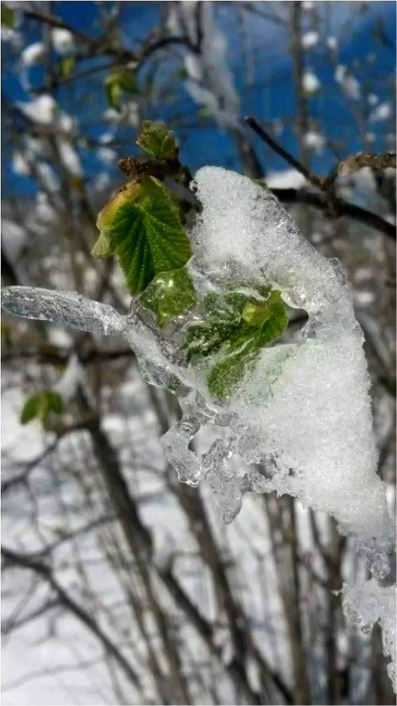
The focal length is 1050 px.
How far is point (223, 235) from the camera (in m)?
0.27
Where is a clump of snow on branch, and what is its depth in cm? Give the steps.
Pixel: (70, 380)
Endpoints: (63, 402), (77, 356)
Apparent size = sqrt((77 - 63)^2 + (402 - 356)^2) = 48 px
True size: about 3.0 cm
Distance from the camera = focal length * true size / apparent size = 1050 * 3.0 / 48 = 65.6 cm
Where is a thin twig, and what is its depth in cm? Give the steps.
Pixel: (283, 152)
Endpoints: (245, 118), (321, 187)
Apparent size = sqrt((321 - 245)^2 + (187 - 118)^2) = 103 px
True size: about 3.3 cm
Distance from the camera = focal length * true size / apparent size = 1050 * 3.3 / 103 = 33.6 cm
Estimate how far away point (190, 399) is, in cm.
25.8
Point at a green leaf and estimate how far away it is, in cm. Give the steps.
Pixel: (143, 233)
Endpoints: (132, 182), (150, 281)
Apparent size = sqrt((150 - 132)^2 + (281 - 182)^2) = 101 px
True size: about 2.6 cm
Distance from the camera = focal length * true size / apparent size = 1050 * 2.6 / 101 = 27.0 cm
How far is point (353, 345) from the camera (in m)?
0.26
